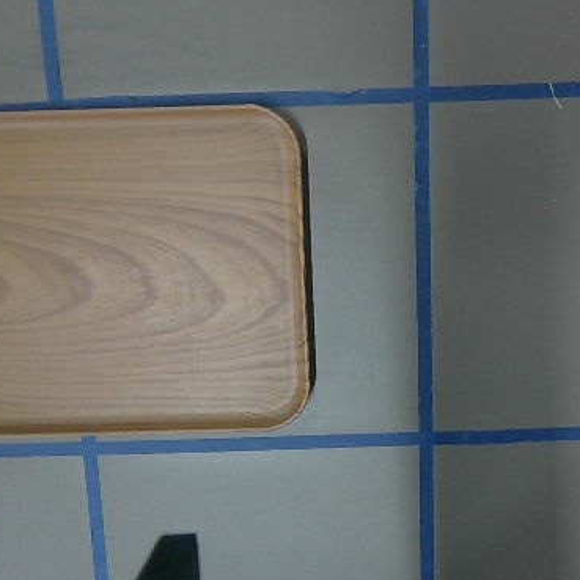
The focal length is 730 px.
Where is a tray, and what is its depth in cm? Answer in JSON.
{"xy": [74, 271], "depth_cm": 50.0}
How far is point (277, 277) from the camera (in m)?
0.501
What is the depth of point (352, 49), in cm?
47.5
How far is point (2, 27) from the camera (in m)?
0.472
